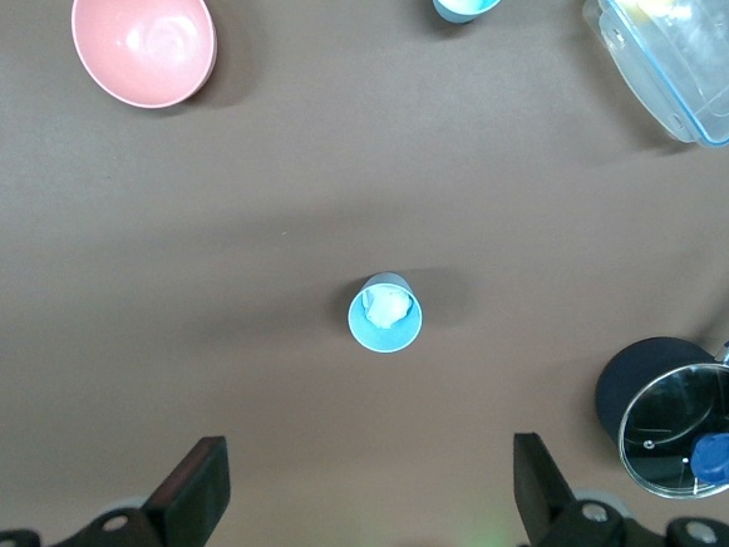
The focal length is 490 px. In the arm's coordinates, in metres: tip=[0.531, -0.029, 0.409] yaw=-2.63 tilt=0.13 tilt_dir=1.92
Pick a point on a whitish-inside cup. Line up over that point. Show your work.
Whitish-inside cup: pixel (385, 315)
Where the gripper would land: (398, 230)
Offset right in the picture ≈ -0.016 m
Offset up in the picture ≈ -0.096 m
Picture right, in the arm's axes = (cos(yaw), sin(yaw)) = (cos(-2.63), sin(-2.63)) = (-0.872, -0.490)
Picture up, in the arm's axes = (-sin(yaw), cos(yaw)) = (0.490, -0.872)
Move = offset right × picture right + offset up × picture up = -0.016 × (-0.872, -0.490) + (-0.096) × (0.490, -0.872) = (-0.033, 0.092) m
Goal = tip + move = (0.531, -0.029) + (-0.033, 0.092) = (0.498, 0.063) m
Distance to move = √((-0.033)² + 0.092²) = 0.098 m
Lined up before the move (within 0.02 m)? 0.098 ≥ 0.02, so no
